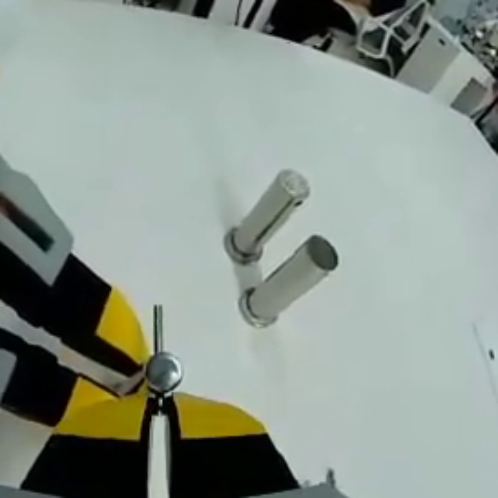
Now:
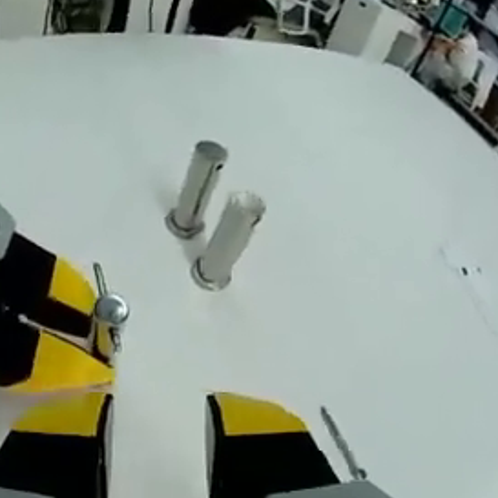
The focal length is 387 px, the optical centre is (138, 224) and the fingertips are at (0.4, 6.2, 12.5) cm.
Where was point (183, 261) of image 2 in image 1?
[234, 289]
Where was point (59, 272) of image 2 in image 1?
[111, 307]
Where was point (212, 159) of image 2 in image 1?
[293, 193]
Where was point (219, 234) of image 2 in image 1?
[282, 272]
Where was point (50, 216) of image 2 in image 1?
[103, 210]
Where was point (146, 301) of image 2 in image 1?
[195, 338]
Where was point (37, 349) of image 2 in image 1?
[71, 397]
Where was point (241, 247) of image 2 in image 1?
[301, 291]
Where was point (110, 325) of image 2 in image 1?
[160, 389]
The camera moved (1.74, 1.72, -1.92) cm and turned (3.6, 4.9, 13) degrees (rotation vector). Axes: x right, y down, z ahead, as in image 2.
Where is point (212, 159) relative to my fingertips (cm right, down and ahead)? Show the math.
In image 1: (293, 193)
Lens distortion: too large to triangulate
Estimated depth ≈ 21.1 cm
Right of the camera = (x - centre x) × depth / focal length = (212 - 138) × 21.1 / 387 = 4.0 cm
Down from the camera = (y - centre y) × depth / focal length = (159 - 224) × 21.1 / 387 = -3.5 cm
Offset = (right, down, depth) - fingertips = (4.0, -3.5, 21.1) - (0.4, 6.2, 12.5) = (3.6, -9.7, 8.6) cm
Between the fingers? no
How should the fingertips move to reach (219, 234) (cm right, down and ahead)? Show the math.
In image 1: (282, 272)
Lens distortion: too large to triangulate
Estimated depth ≈ 20.4 cm
Right of the camera = (x - centre x) × depth / focal length = (219 - 138) × 20.4 / 387 = 4.3 cm
Down from the camera = (y - centre y) × depth / focal length = (234 - 224) × 20.4 / 387 = 0.5 cm
Offset = (right, down, depth) - fingertips = (4.3, 0.5, 20.4) - (0.4, 6.2, 12.5) = (3.9, -5.7, 7.9) cm
Between the fingers? no
